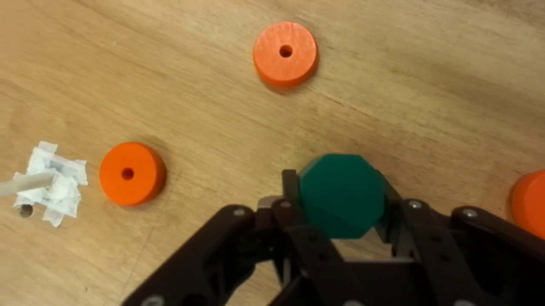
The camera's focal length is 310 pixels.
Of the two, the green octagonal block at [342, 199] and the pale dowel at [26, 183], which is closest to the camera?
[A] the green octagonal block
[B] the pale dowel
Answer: [A] the green octagonal block
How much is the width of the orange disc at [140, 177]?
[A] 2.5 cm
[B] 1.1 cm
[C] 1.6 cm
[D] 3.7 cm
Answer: [D] 3.7 cm
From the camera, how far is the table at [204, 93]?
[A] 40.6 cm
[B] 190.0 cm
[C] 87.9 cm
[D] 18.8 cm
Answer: [D] 18.8 cm
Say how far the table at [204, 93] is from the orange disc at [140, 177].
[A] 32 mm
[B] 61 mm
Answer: [B] 61 mm
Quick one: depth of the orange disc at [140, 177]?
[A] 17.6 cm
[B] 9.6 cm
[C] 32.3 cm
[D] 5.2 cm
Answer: [A] 17.6 cm
